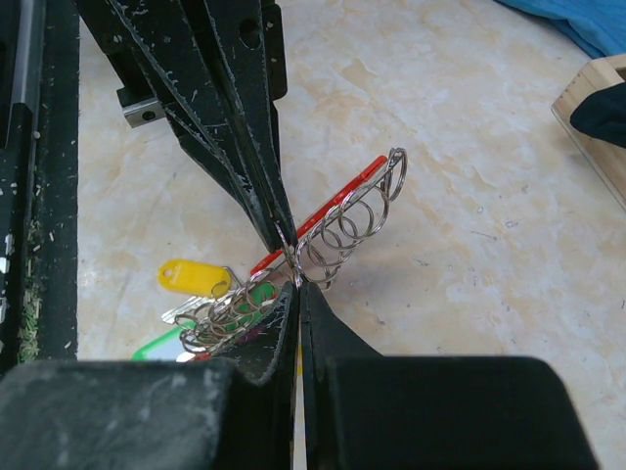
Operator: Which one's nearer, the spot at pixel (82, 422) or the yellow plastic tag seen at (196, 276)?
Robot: the spot at pixel (82, 422)
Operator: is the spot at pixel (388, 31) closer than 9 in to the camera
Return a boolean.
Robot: false
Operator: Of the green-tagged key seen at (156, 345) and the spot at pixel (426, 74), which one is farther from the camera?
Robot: the spot at pixel (426, 74)
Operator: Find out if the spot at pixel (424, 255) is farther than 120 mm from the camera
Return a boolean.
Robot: true
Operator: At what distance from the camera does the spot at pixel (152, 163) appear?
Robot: about 293 mm
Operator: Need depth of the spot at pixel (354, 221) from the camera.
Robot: about 280 mm
